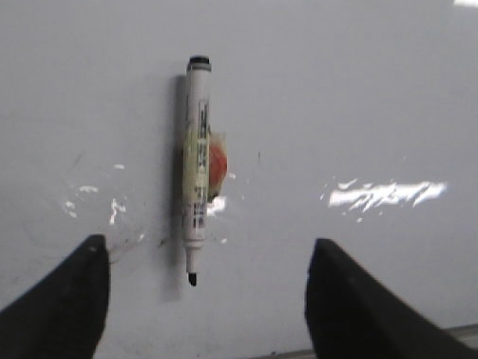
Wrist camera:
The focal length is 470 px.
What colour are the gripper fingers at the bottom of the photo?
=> Black
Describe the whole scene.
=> A white marker with dark ends and dark writing lies on a pale, glossy surface, with a small red and yellowish object partly hidden behind it. Bright reflections show on the surface, and two blurry dark gripper fingers reach in from the bottom of the view.
Robot self-check: advance 9 cm in gripper direction; still short of the marker @ (195, 169)?
=> yes
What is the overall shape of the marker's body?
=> A long, thin cylinder
